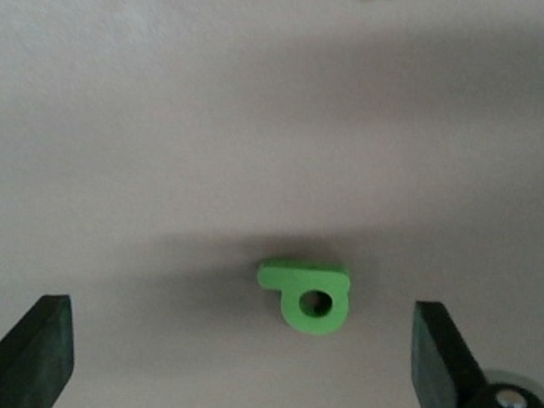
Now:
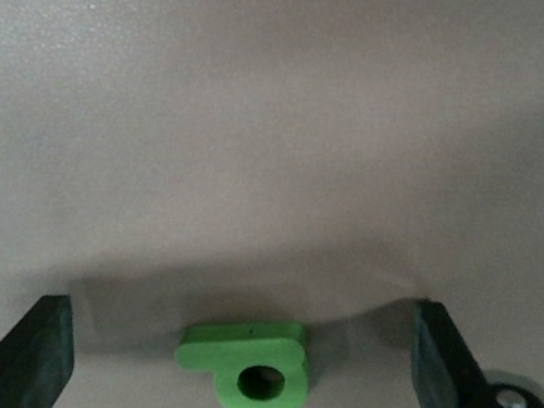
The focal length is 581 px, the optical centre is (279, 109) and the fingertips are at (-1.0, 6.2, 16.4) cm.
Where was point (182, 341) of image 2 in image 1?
[264, 265]
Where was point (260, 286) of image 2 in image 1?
[324, 237]
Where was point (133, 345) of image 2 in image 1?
[225, 268]
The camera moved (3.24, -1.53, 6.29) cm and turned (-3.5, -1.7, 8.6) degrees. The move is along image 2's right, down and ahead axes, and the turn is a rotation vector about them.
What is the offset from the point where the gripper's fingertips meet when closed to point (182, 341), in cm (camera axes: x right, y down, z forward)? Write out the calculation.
Match in image 1: (264, 265)
Lens distortion: small
Corrected for the turn = (264, 265) rotated by (3.5, 1.7, -8.6) degrees = (302, 227)
Shift in x = 302 - 182 = 120 px
Pixels from centre = 302 - 279 = 23 px
Depth = (focal length * move right - pixels from centre * move ahead) / shift = (581 * 3.24 - 23 * 6.29) / 120 = (1882.44 - 144.67) / 120 = 1737.77 / 120 = 14.5 cm
Right of the camera = (x - centre x) * depth / focal length = (182 - 279) * 14.5 / 581 = -2.4 cm
Down from the camera = (y - centre y) * depth / focal length = (341 - 109) * 14.5 / 581 = 5.8 cm
Offset = (right, down, depth) - fingertips = (-2.4, 5.8, 14.5) - (-1.0, 6.2, 16.4) = (-1.4, -0.4, -1.9) cm
Between the fingers? yes
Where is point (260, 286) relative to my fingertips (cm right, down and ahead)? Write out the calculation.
Match in image 1: (324, 237)
Lens distortion: small
Corrected for the turn = (324, 237) rotated by (3.5, 1.7, -8.6) degrees = (357, 191)
Shift in x = 357 - 260 = 97 px
Pixels from centre = 357 - 279 = 78 px
Depth = (focal length * move right - pixels from centre * move ahead) / shift = (581 * 3.24 - 78 * 6.29) / 97 = (1882.44 - 490.62) / 97 = 1391.82 / 97 = 14.3 cm
Right of the camera = (x - centre x) * depth / focal length = (260 - 279) * 14.3 / 581 = -0.5 cm
Down from the camera = (y - centre y) * depth / focal length = (286 - 109) * 14.3 / 581 = 4.4 cm
Offset = (right, down, depth) - fingertips = (-0.5, 4.4, 14.3) - (-1.0, 6.2, 16.4) = (0.5, -1.8, -2.1) cm
Between the fingers? no
